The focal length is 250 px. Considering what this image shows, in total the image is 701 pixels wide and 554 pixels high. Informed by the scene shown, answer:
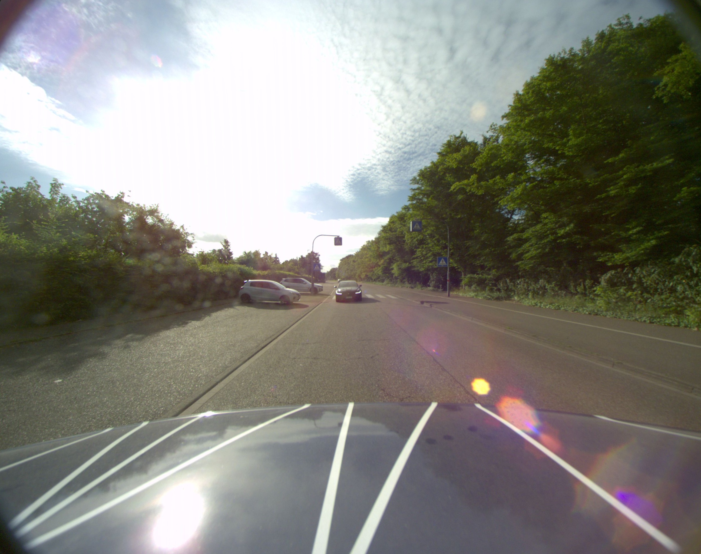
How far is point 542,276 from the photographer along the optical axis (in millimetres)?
13372

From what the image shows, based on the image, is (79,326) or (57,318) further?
(79,326)

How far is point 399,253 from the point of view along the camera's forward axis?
40.4m

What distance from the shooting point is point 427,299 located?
18.4 m

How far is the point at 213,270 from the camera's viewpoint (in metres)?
17.2

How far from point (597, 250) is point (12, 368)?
20694 mm

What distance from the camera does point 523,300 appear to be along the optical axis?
13.4 m

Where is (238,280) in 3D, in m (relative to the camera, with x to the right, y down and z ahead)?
(-8.72, 0.08, 18.98)

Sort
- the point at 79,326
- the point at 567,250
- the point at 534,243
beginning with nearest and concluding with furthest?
the point at 79,326, the point at 567,250, the point at 534,243

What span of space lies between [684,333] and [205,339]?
1310cm

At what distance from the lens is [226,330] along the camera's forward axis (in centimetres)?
823

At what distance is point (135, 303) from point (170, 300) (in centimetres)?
197

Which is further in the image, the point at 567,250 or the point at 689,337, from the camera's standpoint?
the point at 567,250

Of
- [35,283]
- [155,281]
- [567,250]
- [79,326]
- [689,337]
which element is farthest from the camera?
[567,250]

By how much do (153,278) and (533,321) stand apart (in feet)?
50.9

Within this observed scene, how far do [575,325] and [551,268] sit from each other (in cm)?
624

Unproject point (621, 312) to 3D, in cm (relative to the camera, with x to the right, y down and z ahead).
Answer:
(920, 112, 841)

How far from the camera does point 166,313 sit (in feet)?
35.3

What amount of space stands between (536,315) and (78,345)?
15.1m

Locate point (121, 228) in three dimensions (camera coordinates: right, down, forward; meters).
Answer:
(-13.33, -2.95, 14.24)

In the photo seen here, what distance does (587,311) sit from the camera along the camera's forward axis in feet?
31.3

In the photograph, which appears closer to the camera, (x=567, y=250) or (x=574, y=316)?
(x=574, y=316)

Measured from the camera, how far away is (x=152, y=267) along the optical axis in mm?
11545
